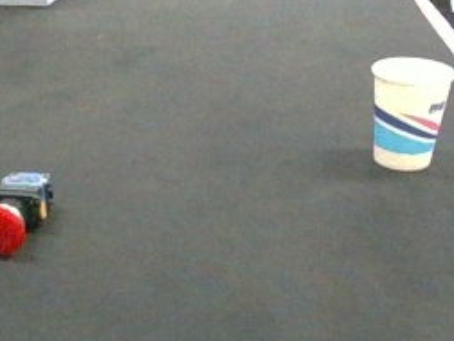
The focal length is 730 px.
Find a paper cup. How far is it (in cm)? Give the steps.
Location: (411, 87)
Edge pixels: (413, 58), (413, 170)
Apparent size = 170 - 58 = 112 px
True size: about 10.4 cm
Depth = focal length * true size / apparent size = 730 * 10.4 / 112 = 67.8 cm
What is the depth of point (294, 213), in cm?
60.7
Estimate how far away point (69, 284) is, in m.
0.513
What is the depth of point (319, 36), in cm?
105.9
